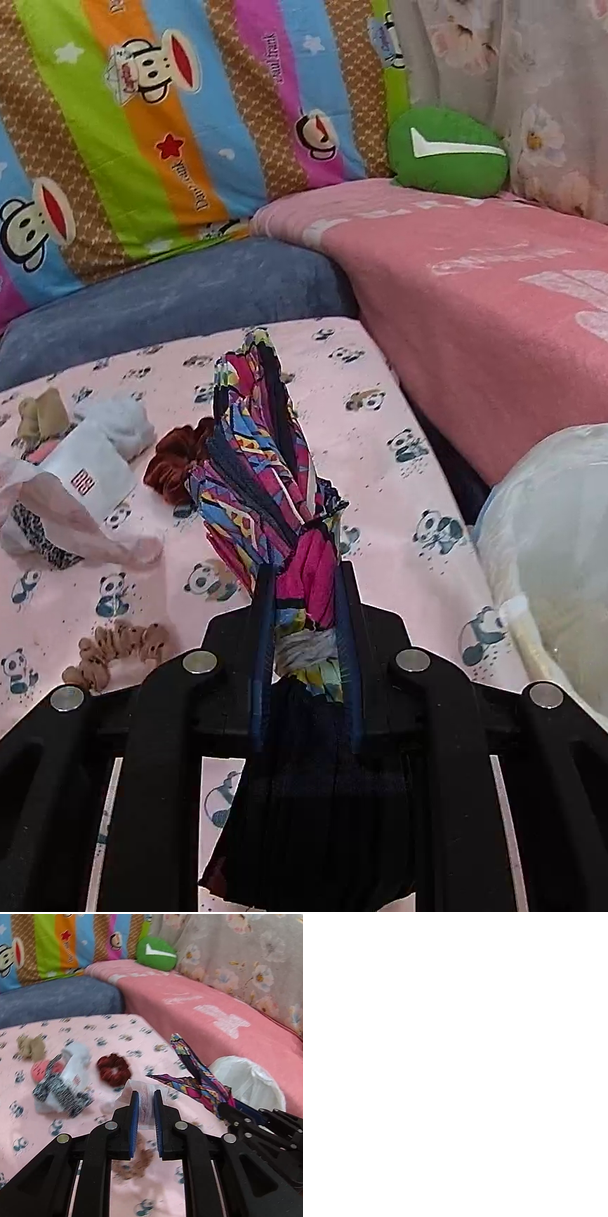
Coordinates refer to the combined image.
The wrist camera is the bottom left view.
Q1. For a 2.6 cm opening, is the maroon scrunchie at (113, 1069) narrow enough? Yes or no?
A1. no

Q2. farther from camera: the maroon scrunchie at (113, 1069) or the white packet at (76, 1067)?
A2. the maroon scrunchie

